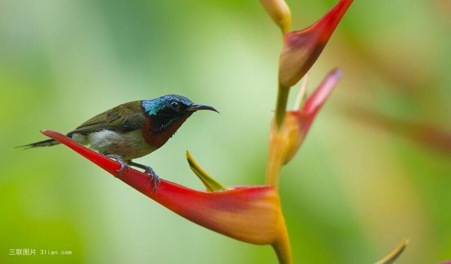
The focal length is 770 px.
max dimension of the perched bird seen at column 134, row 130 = 4.0 in
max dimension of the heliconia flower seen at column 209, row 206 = 4.3 in
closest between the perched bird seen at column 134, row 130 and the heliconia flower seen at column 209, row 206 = The heliconia flower
